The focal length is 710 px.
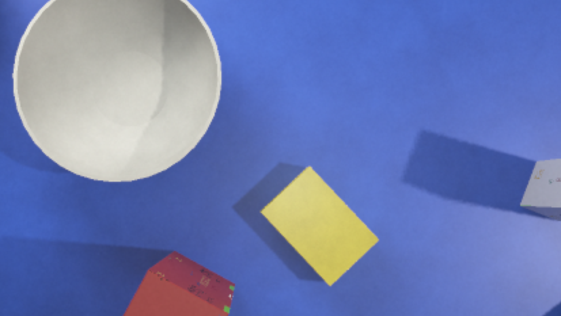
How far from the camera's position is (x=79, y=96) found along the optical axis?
628 millimetres

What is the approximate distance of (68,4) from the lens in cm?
58.8

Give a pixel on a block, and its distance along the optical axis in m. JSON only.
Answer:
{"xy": [319, 225], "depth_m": 0.604}

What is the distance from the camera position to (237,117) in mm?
640

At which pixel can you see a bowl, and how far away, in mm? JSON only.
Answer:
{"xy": [117, 77], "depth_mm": 633}

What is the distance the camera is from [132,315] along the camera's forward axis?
470 mm

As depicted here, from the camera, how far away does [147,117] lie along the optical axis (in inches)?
24.90

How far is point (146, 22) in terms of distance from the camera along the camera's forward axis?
0.622m

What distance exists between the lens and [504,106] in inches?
25.56
